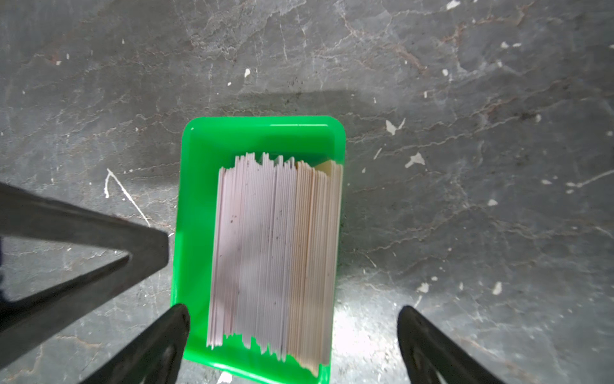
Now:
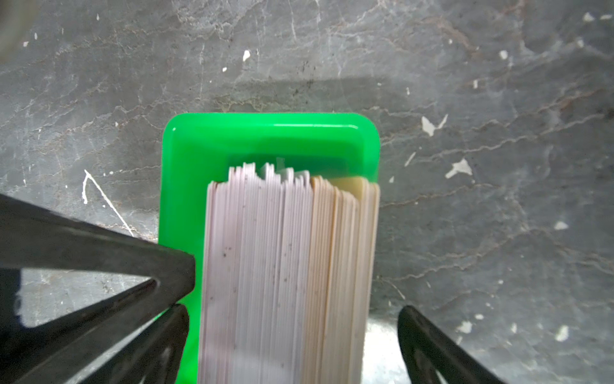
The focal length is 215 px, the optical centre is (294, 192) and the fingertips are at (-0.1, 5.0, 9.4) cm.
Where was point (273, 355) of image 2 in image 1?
[268, 295]
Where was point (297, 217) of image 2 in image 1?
[286, 190]
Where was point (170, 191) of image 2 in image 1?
[186, 181]
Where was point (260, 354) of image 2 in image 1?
[258, 296]
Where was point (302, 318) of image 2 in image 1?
[289, 265]
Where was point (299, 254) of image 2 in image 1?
[287, 217]
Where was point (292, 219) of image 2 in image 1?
[282, 192]
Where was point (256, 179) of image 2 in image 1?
[256, 164]
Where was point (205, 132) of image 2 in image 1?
[215, 132]
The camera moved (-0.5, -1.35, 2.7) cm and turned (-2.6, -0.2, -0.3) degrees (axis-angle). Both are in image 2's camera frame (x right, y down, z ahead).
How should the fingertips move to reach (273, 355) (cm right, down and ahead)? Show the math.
In image 1: (268, 295)
Lens distortion: small
Without the rotation = (268, 295) rotated by (2.6, 0.2, 0.3) degrees = (269, 283)
Parallax in y = 283 - 355 = -72 px
Pixels from centre = 283 - 192 = 91 px
Depth = (focal length · move down - pixels from centre · move ahead) / parallax = (215 · (-1.35) - 91 · 2.7) / (-72) = (-290.25 - 245.7) / (-72) = -535.95 / (-72) = 7.4 cm
Right of the camera ≈ -0.7 cm
Down from the camera ≈ 5.3 cm
Offset = (right, down, depth) - fingertips = (-0.7, 5.3, 7.4) - (-0.1, 5.0, 9.4) = (-0.6, 0.3, -2.0) cm
Would the fingertips close on that exact spot? yes
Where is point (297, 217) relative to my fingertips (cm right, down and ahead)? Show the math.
In image 1: (286, 190)
Lens distortion: small
Without the rotation = (286, 190) rotated by (2.6, 0.2, 0.3) degrees = (287, 180)
Parallax in y = 180 - 217 = -37 px
Pixels from centre = 180 - 192 = -12 px
Depth = (focal length · move down - pixels from centre · move ahead) / parallax = (215 · (-1.35) - (-12) · 2.7) / (-37) = (-290.25 - (-32.4)) / (-37) = -257.85 / (-37) = 7.0 cm
Right of the camera = (x - centre x) · depth / focal length = (297 - 294) · 7.0 / 215 = 0.1 cm
Down from the camera = (y - centre y) · depth / focal length = (217 - 192) · 7.0 / 215 = 0.8 cm
Offset = (right, down, depth) - fingertips = (0.1, 0.8, 7.0) - (-0.1, 5.0, 9.4) = (0.2, -4.2, -2.4) cm
Would the fingertips close on that exact spot? no
